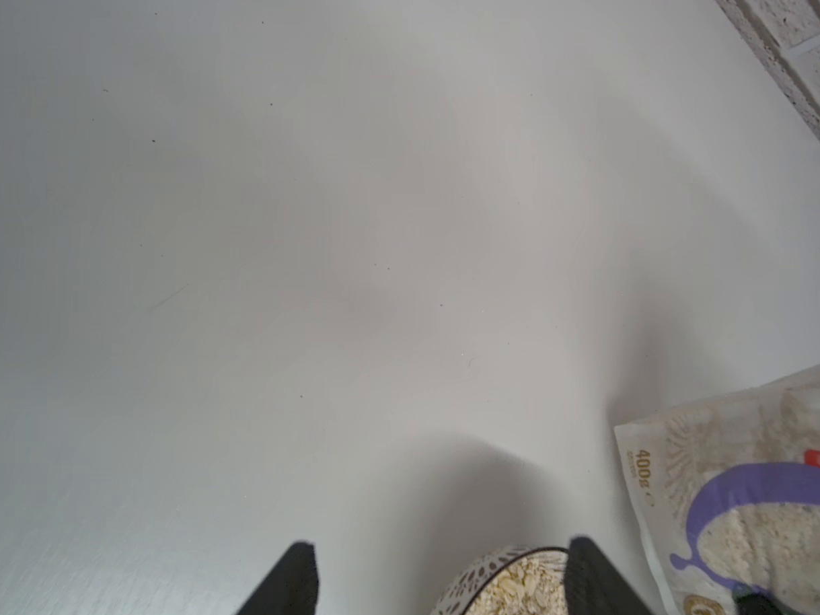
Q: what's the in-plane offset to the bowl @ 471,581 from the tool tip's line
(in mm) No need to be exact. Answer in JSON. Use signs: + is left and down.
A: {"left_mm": -11, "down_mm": 108}
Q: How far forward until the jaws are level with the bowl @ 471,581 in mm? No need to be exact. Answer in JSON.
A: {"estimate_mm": 63}
